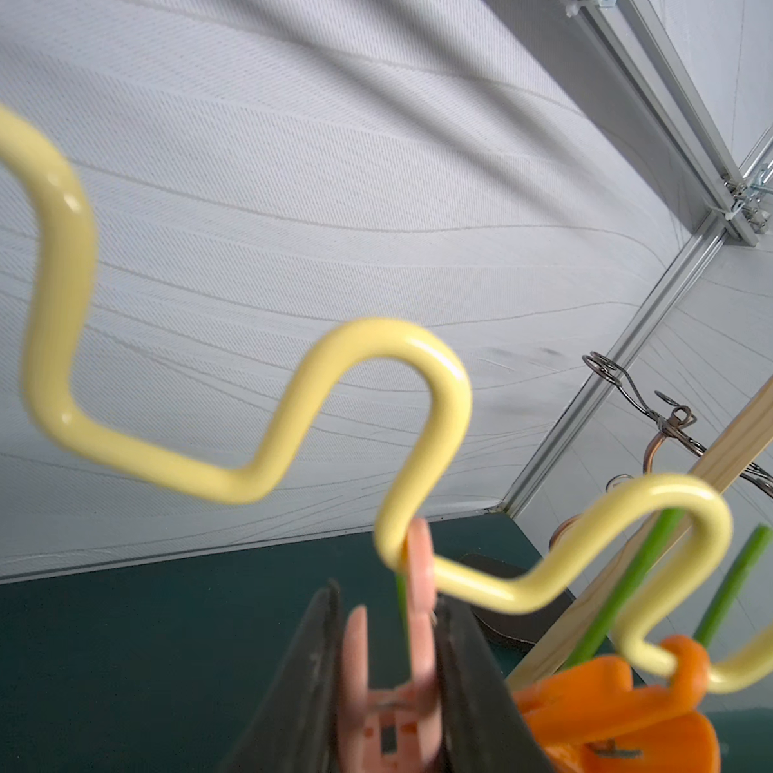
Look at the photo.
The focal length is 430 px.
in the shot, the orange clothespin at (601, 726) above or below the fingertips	Below.
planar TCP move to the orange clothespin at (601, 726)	Right 1.7 inches; down 0.5 inches.
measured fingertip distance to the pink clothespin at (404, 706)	1.1 inches.
